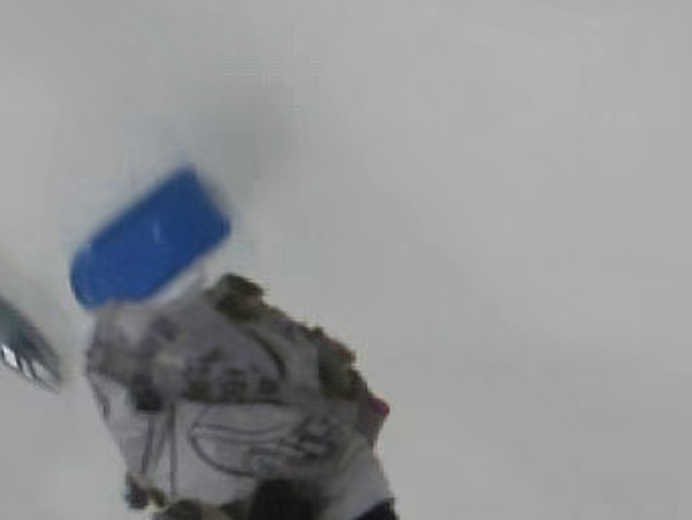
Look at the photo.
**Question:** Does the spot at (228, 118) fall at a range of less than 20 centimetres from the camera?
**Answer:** no

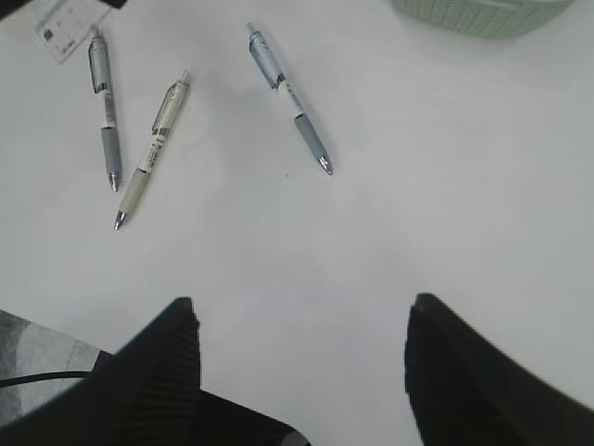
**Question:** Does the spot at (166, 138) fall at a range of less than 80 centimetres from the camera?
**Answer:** yes

